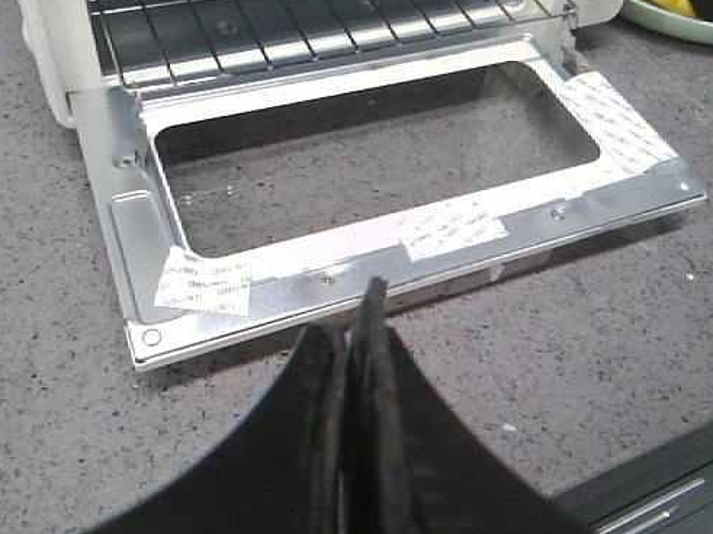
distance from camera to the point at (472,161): 0.41 m.
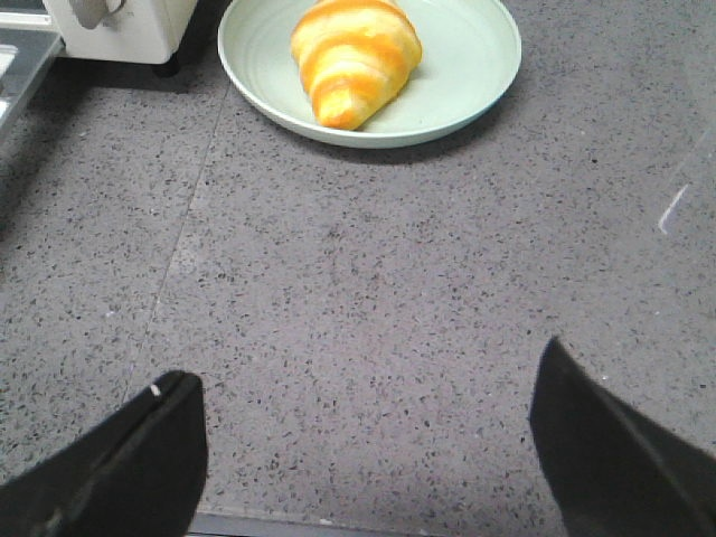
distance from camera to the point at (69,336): 0.27 m.
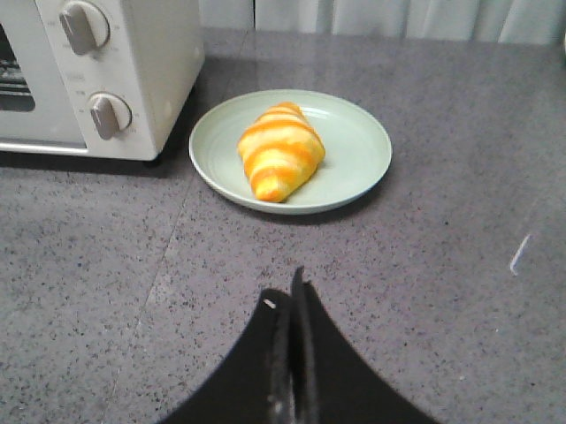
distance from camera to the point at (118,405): 0.27 m.
